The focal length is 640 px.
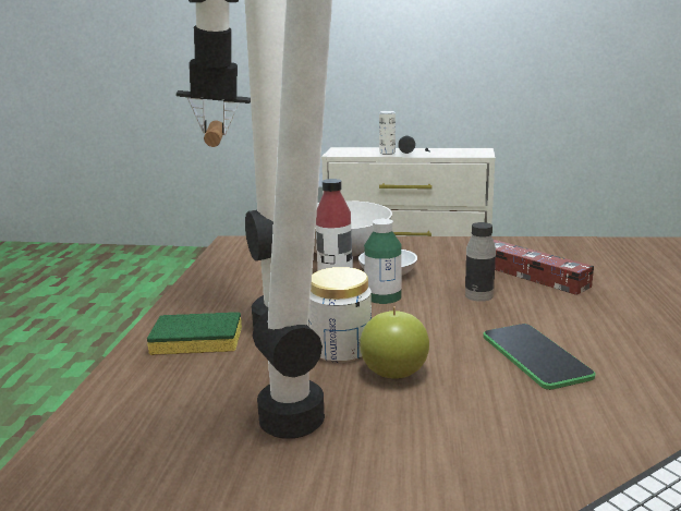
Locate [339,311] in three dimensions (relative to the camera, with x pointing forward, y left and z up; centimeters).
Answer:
(76.3, 0.1, -6.6)

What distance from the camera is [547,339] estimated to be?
813mm

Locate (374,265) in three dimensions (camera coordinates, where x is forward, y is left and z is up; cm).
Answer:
(94.0, -4.9, -1.5)

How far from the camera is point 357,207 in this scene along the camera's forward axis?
125.0 cm

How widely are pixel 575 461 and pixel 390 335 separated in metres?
0.229

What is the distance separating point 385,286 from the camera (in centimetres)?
94.7

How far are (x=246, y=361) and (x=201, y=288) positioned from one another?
0.270m

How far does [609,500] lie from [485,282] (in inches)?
17.73

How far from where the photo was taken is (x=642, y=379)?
2.390 feet

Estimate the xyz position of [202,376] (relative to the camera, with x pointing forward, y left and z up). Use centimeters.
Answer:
(77.5, 16.6, -14.5)

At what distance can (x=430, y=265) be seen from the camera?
3.621ft

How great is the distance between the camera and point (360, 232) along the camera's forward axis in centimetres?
109.0

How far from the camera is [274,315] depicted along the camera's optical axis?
62.3 centimetres

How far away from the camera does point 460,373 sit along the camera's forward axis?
758mm

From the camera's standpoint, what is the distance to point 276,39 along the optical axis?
739mm
